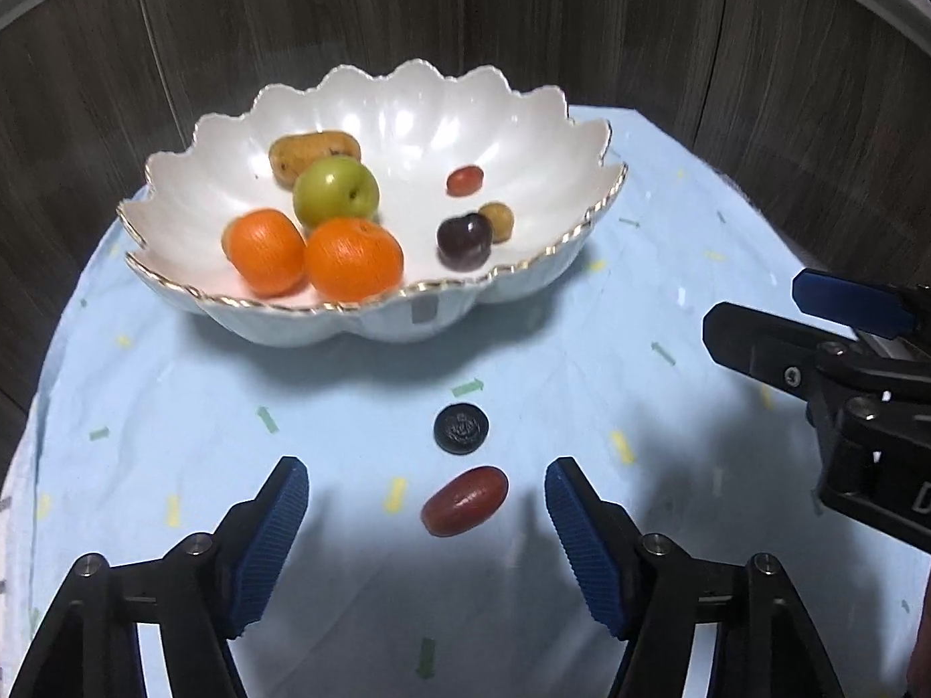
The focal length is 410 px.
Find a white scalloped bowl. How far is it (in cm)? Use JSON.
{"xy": [537, 122], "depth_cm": 24.5}
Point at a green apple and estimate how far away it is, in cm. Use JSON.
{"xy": [336, 193], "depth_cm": 19.7}
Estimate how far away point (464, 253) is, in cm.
20.1
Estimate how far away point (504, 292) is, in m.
0.153
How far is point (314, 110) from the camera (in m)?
0.280
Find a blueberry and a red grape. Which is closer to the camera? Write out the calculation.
Blueberry: pixel (462, 429), depth ~ 15.7 cm
Red grape: pixel (464, 508), depth ~ 13.4 cm
Comparison: 13.4 < 15.7
Closer: red grape
